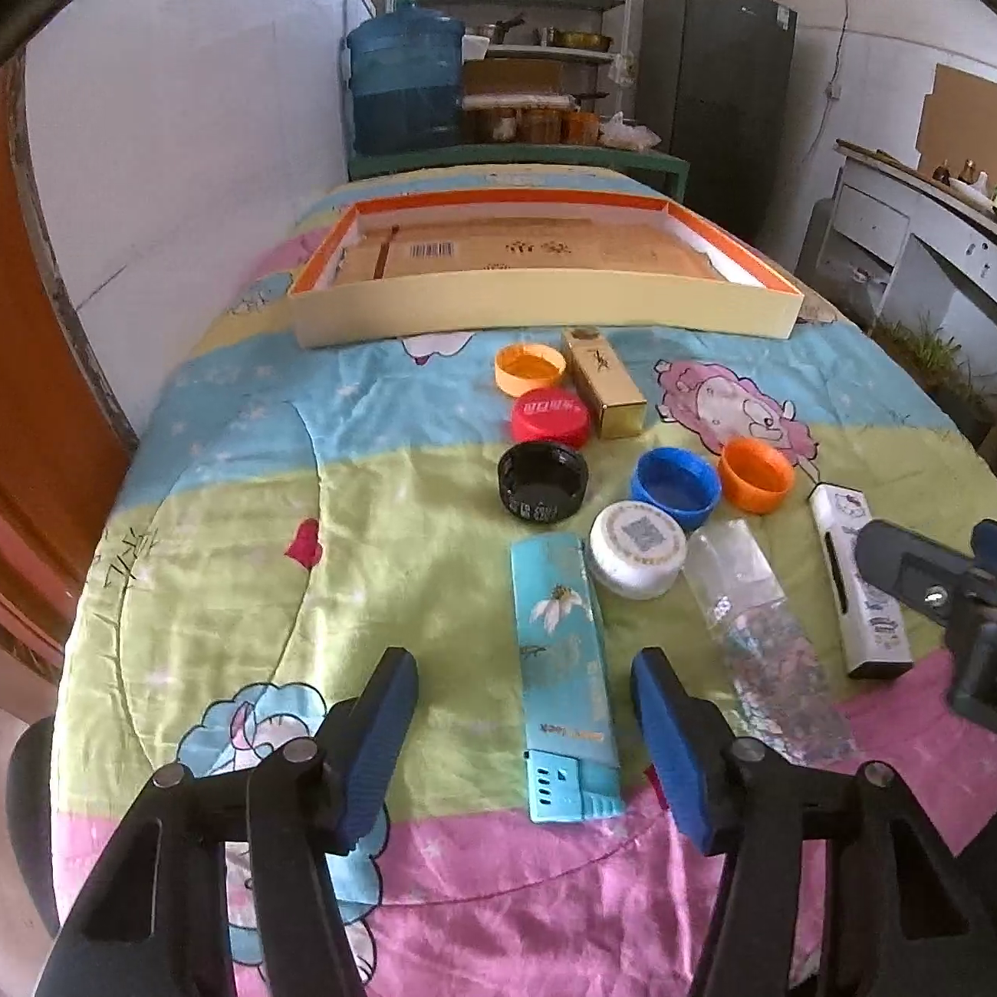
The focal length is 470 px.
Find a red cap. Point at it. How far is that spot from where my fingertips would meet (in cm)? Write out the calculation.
Where the fingertips would meet: at (525, 658), depth ~ 13.1 cm
Red cap: at (546, 413), depth ~ 17.2 cm
Ahead = object depth - fingertip depth = 17.2 - 13.1 = 4.1 cm
Right of the fingertips ~ 0.8 cm
Down from the fingertips ~ -8.0 cm
Total distance = sqrt(ahead**2 + right**2 + down**2) = sqrt(4.1**2 + 0.8**2 + (-8.0)**2) = 9.0 cm
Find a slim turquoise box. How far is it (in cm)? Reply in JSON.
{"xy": [567, 718], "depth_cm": 11.0}
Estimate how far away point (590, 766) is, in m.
0.102
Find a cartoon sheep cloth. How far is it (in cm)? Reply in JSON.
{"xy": [716, 403], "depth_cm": 20.1}
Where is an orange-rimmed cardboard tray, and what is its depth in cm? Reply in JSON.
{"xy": [503, 258], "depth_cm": 28.6}
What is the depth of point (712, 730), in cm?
8.2
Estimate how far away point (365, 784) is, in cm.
7.6
